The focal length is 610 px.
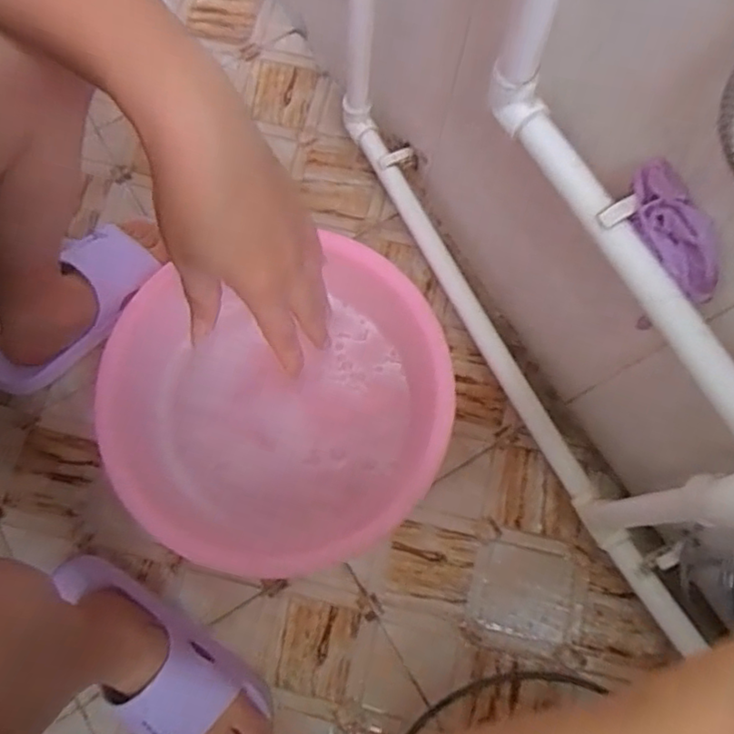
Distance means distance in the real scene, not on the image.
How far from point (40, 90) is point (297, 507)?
42.2 cm

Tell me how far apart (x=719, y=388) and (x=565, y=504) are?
0.32 metres

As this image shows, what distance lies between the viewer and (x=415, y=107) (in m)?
0.66

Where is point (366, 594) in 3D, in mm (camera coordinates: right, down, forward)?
(0, 242, 649)

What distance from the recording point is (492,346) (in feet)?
2.17

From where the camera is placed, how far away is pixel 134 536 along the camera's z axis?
2.152 feet

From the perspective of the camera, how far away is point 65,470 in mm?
672

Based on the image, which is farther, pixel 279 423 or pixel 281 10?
pixel 281 10

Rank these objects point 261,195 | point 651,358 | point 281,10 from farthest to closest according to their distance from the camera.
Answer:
point 281,10
point 651,358
point 261,195

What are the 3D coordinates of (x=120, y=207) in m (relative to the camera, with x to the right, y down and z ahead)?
(-0.304, -0.197, 0.751)

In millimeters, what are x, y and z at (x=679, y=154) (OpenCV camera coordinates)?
(192, -130, 374)

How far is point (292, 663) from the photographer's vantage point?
24.89 inches

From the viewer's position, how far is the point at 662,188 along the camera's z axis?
38.4 centimetres

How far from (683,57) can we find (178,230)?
0.30m

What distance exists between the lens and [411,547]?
65.9cm

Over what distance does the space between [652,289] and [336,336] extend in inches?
14.32

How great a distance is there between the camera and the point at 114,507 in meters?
0.67

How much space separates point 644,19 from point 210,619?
0.63 metres

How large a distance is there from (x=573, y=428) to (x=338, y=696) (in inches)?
14.90

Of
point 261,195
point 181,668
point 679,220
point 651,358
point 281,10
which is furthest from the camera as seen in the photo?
point 281,10

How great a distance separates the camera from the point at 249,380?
677 mm

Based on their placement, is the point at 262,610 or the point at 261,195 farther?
the point at 262,610

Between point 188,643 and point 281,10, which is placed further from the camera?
point 281,10
